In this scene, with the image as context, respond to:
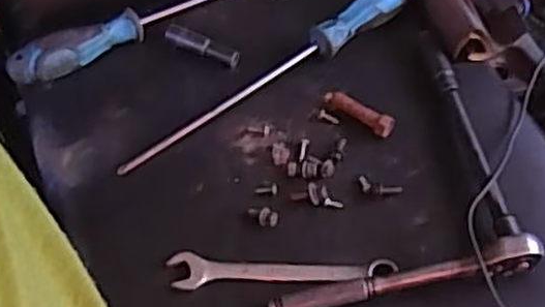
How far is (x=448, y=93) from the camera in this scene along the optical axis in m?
0.613

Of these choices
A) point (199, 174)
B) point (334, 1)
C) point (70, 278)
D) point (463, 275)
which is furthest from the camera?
point (334, 1)

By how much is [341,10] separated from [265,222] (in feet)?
0.654

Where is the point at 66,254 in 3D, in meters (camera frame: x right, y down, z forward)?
(-0.061, 0.030, 0.228)

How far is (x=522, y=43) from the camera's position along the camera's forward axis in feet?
2.324

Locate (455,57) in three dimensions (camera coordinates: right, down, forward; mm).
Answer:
(154, -81, 638)

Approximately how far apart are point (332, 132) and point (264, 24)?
0.392 feet

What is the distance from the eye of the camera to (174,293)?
53.3 cm

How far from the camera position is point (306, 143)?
60.2 cm

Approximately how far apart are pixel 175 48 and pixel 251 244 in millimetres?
188

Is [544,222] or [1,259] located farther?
[544,222]

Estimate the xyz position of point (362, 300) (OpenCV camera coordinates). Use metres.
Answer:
(0.063, 0.102, 0.530)

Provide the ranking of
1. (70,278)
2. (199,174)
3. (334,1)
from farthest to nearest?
1. (334,1)
2. (199,174)
3. (70,278)

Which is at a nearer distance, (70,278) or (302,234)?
(70,278)

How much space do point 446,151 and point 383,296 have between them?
13.1 centimetres

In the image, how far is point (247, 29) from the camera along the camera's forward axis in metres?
0.651

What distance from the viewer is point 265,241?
55.9cm

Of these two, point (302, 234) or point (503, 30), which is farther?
point (503, 30)

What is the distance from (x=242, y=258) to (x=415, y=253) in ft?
0.415

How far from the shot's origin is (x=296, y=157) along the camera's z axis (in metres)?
0.596

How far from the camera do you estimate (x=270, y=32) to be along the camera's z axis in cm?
64.7

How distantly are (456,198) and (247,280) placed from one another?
168mm

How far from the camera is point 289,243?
559 mm
